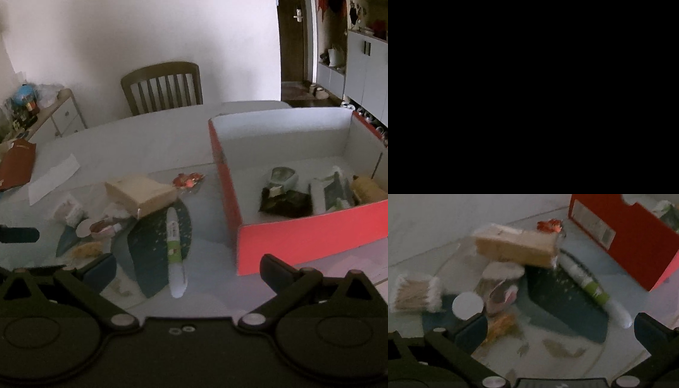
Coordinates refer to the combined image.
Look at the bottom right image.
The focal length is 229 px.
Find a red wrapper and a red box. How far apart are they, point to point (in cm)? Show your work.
Red wrapper: pixel (550, 225), depth ≈ 38.0 cm
Red box: pixel (628, 237), depth ≈ 32.5 cm
Difference across the image ≈ 11.9 cm
Depth difference = 38.0 − 32.5 = 5.5 cm
Total distance = √(difference across the image² + depth difference²) = √(11.9² + 5.5²) = 13.1 cm
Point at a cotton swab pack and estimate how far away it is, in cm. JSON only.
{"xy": [414, 295], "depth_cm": 23.5}
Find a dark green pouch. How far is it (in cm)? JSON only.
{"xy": [563, 301], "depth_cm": 29.6}
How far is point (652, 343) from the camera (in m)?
0.114
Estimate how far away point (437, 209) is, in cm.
38.3
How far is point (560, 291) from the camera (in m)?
0.306
